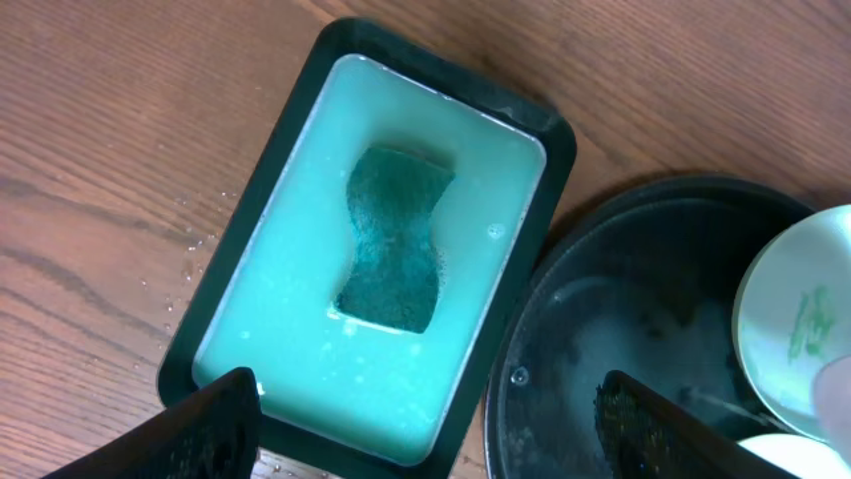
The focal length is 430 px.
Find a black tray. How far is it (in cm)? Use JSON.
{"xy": [628, 308], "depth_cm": 33.3}
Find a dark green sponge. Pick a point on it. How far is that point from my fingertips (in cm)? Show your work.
Where the fingertips would meet: at (424, 392), depth ≈ 9.5 cm
Dark green sponge: at (396, 184), depth ≈ 28.8 cm
Forward = object depth - fingertip depth = 28.8 - 9.5 = 19.3 cm
Right of the fingertips ≈ -2.0 cm
Down from the fingertips ≈ -7.1 cm
Straight-line distance = √(forward² + right² + down²) = √(19.3² + (-2.0)² + (-7.1)²) = 20.7 cm
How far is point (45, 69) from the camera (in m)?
0.284
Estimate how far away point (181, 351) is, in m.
0.277
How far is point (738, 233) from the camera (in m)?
0.351
